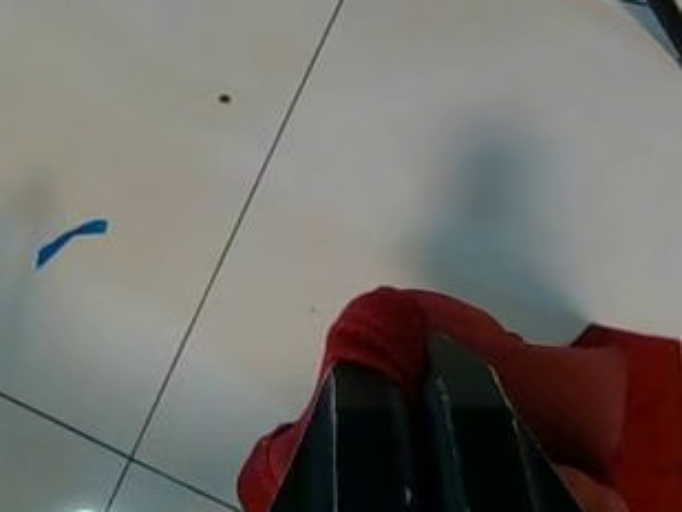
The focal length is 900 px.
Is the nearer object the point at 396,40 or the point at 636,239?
the point at 636,239

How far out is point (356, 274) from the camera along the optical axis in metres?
0.802

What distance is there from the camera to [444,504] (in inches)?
2.97

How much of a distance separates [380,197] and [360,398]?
0.736m

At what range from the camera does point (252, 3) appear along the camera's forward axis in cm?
91.8

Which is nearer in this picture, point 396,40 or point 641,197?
point 641,197

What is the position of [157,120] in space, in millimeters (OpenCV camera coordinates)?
(-188, -139, 904)

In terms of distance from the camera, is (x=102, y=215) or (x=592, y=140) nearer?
(x=592, y=140)

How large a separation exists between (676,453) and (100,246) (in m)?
0.557

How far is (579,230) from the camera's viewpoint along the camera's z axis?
0.761 metres

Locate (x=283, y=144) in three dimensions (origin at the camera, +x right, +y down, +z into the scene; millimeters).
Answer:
(-57, -108, 860)

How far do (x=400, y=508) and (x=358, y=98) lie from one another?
79.9 centimetres

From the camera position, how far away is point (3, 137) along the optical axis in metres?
0.944

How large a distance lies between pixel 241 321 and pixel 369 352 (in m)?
0.731

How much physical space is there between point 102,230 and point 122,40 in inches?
8.43

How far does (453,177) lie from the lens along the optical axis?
0.806m

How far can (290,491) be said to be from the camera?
0.258ft

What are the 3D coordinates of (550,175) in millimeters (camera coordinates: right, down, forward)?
(184, -70, 782)

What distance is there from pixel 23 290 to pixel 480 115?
481mm

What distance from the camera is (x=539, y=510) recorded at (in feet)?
0.246

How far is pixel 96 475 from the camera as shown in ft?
2.655
